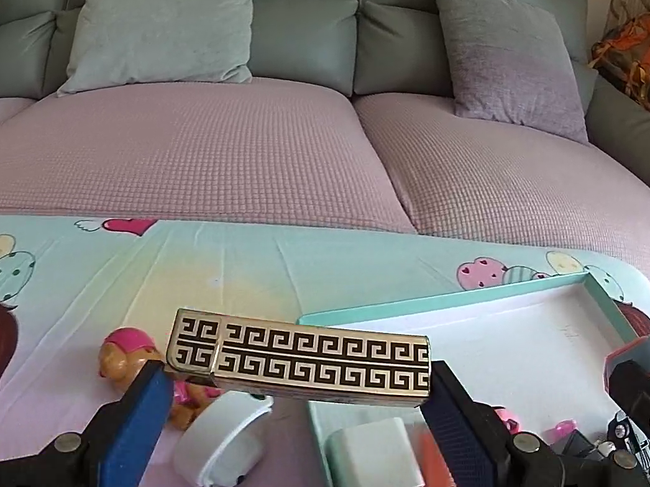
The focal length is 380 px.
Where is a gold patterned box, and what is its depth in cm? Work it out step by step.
Position in the image: (317, 363)
Edge pixels: (295, 397), (303, 325)
Apparent span = √((303 - 295)² + (397 - 325)²) = 72 px
Real span ≈ 2.1 cm
Distance = focal length × real span / apparent span = 380 × 2.1 / 72 = 11.1 cm
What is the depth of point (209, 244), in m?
0.322
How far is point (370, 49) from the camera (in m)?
0.780
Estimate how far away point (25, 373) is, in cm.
20.5
